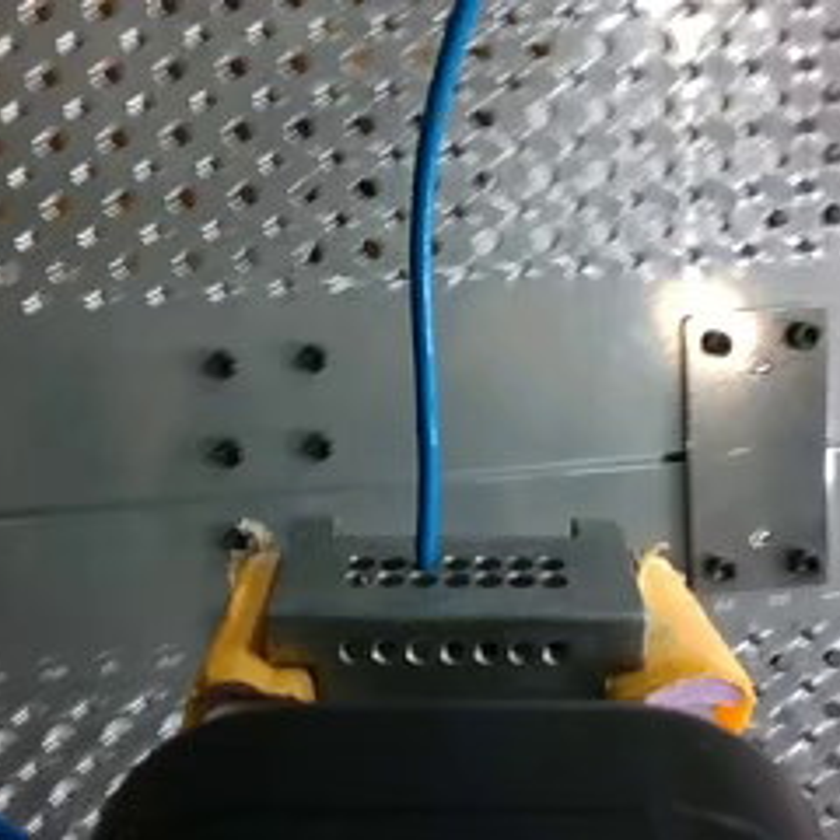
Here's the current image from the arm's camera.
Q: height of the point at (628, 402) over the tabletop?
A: It's 0.000 m up.
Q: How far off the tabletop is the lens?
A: It's 0.358 m up.
